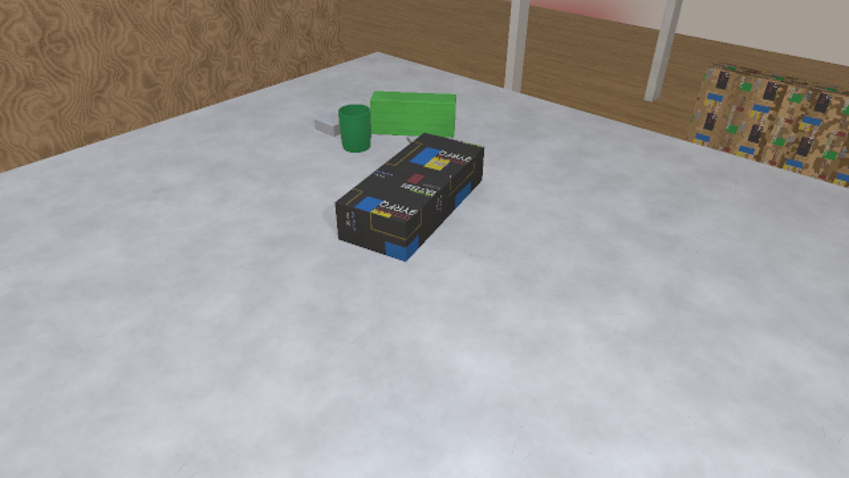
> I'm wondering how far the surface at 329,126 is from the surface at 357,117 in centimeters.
9.3
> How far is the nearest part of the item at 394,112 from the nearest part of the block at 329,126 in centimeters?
3.6
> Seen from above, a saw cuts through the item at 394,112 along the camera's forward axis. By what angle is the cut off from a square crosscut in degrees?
5
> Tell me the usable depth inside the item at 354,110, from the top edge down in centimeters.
5.8
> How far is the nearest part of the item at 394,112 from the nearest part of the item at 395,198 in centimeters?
10.1
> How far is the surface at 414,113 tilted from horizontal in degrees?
90
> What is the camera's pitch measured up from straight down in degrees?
55
